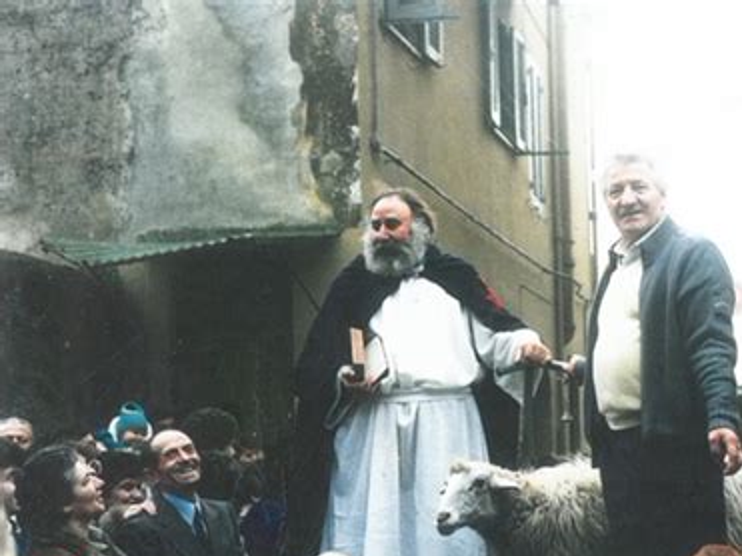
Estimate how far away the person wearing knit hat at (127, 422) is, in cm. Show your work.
Edge pixels: (104, 431), (153, 431)
Real span ≈ 15.3 cm
Apparent span = 153 − 104 = 49 px
Focal length ≈ 1870 px
Depth = focal length × real span / apparent span = 1870 × 15.3 / 49 = 583.9 cm
